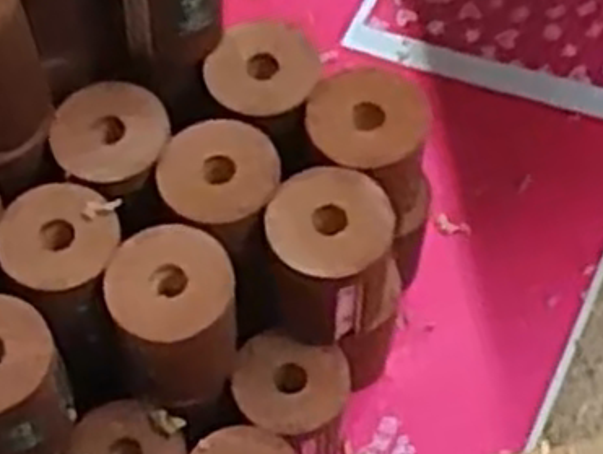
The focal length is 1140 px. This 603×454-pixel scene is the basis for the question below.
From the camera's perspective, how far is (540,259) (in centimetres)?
90.1

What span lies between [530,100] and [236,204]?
370mm

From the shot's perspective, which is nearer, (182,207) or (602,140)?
(182,207)

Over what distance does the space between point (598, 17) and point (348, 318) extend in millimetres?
414

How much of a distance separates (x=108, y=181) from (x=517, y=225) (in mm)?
352

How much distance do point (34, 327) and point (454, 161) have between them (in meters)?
0.411

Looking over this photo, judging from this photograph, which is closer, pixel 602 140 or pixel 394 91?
pixel 394 91

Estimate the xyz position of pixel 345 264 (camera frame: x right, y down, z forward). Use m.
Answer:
(0.026, 0.023, 0.696)

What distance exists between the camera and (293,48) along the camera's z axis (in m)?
0.774

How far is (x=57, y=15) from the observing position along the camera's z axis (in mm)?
741

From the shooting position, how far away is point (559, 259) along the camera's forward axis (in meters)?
0.900

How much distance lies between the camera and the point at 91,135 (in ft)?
2.425

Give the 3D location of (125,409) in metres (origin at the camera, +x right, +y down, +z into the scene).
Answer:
(-0.116, 0.120, 0.745)

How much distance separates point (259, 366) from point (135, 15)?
0.247 m

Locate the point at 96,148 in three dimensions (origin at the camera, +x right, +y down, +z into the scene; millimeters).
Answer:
(-133, -51, 737)

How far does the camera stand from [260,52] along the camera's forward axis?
30.42 inches

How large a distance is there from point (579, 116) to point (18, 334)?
52.2 cm

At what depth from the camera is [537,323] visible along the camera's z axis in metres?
0.877

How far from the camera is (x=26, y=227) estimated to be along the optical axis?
71.1cm

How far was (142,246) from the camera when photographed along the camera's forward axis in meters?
0.702
